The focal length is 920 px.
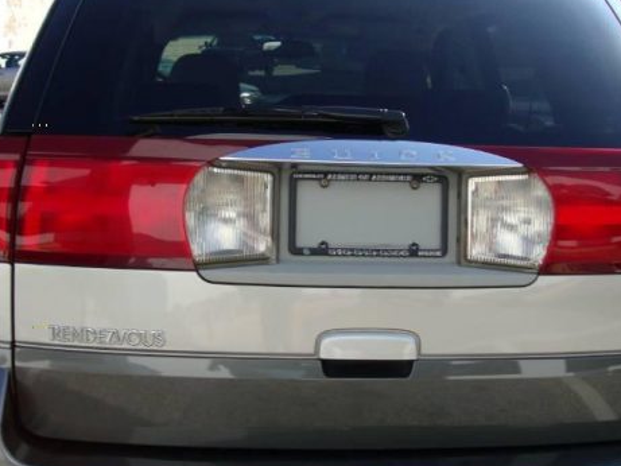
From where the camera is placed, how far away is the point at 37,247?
6.56ft

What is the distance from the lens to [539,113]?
217 centimetres

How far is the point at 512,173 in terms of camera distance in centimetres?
202

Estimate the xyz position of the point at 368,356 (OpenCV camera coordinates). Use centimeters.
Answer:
(13, 27, 199)

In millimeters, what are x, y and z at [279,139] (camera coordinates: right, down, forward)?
(-66, -200, 1977)

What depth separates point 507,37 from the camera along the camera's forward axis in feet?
7.79

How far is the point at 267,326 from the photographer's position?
6.46 feet

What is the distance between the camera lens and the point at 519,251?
2.02 meters

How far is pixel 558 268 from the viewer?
6.66ft

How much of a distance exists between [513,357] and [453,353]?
0.45 feet

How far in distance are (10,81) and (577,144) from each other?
77.0ft

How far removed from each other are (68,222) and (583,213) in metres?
1.13

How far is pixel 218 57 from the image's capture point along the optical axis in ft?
7.55

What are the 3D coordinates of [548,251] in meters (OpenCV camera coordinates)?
(0.53, 0.04, 2.03)

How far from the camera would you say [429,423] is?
2.04 m

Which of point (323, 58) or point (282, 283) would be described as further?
point (323, 58)

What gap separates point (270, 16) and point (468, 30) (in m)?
0.52

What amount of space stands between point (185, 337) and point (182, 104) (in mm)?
543

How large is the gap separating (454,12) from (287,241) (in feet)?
2.81

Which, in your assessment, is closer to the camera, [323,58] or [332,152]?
[332,152]
